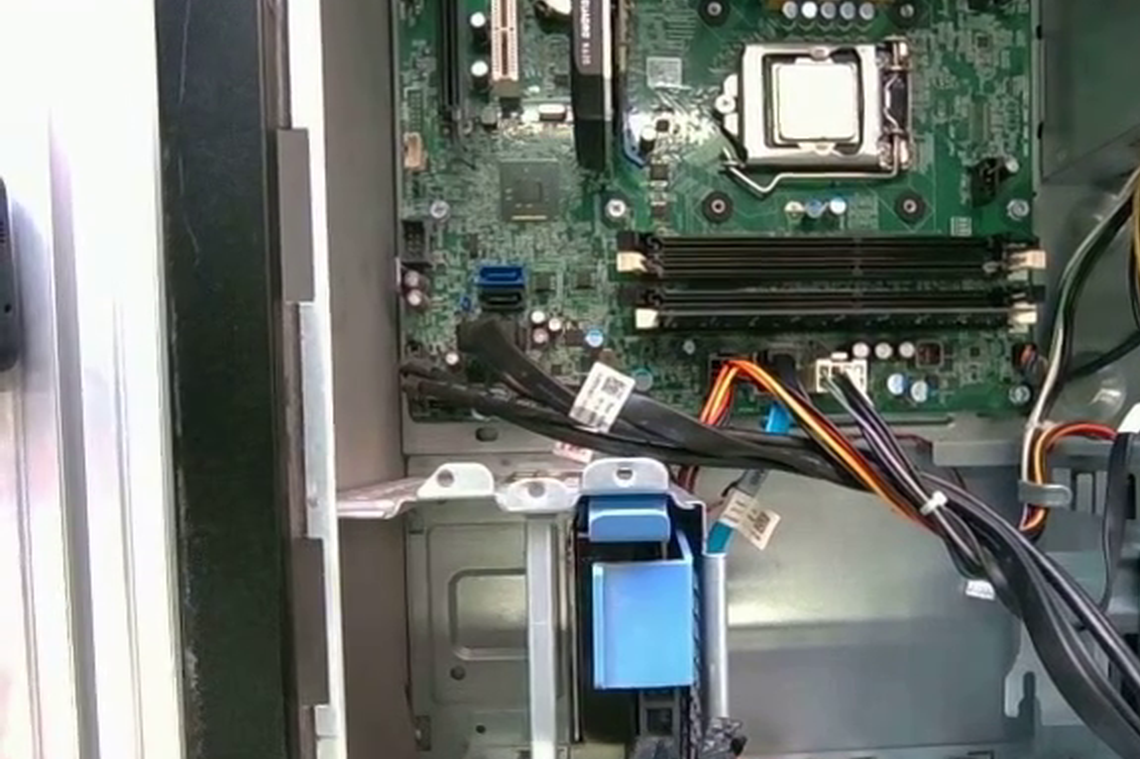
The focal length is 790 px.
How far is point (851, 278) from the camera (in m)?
0.296
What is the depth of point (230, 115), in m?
0.138
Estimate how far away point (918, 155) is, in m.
0.302
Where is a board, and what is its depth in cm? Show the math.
Pixel: (500, 193)
Endpoints: (401, 199), (1029, 199)
Apparent span = 1029 - 401 = 628 px
True span ~ 24.2 cm
Distance from the camera = focal length * true span / apparent span = 790 * 24.2 / 628 = 30.4 cm
